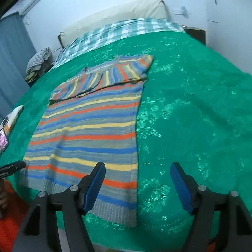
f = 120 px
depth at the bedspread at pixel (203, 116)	17.6 centimetres
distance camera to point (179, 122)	18.5 centimetres
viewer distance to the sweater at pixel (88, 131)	23.3 centimetres
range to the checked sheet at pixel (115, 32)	105.4 centimetres
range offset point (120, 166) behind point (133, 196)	3.3 centimetres
